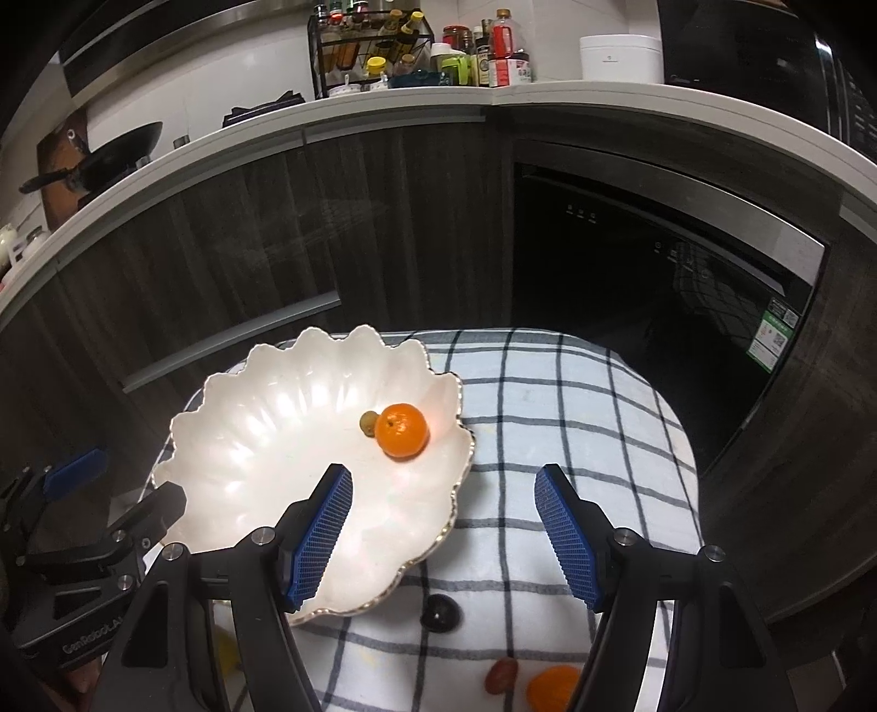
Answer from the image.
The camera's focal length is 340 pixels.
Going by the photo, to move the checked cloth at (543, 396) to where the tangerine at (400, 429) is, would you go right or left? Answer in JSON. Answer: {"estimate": "left"}
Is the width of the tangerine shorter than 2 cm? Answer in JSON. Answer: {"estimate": false}
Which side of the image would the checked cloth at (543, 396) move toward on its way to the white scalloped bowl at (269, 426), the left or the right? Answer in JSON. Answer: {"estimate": "left"}
